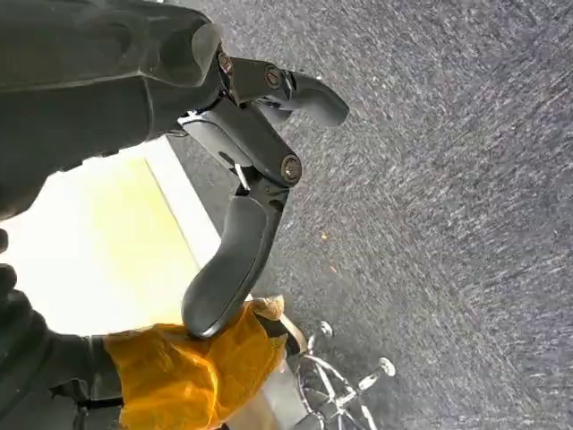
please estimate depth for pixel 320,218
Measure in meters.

0.669 meters

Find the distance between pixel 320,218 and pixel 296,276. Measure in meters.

0.176 meters

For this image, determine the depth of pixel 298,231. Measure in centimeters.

73.7 centimeters

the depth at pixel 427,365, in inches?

22.8 inches

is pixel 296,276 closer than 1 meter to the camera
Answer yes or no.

yes

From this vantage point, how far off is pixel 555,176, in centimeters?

37.4 centimeters

